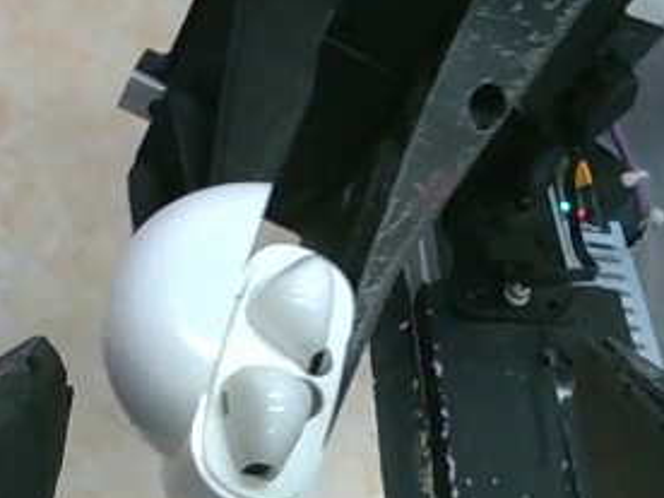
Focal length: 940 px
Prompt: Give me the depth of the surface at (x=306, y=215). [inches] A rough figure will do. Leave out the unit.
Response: 9

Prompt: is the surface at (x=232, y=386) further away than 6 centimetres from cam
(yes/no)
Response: yes

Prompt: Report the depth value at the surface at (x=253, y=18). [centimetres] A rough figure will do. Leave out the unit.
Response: 17

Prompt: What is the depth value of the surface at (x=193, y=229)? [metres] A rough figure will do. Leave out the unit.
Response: 0.13

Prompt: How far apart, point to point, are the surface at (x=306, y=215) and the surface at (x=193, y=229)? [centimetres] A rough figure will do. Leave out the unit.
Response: 9

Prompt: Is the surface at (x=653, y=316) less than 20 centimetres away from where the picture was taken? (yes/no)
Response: no

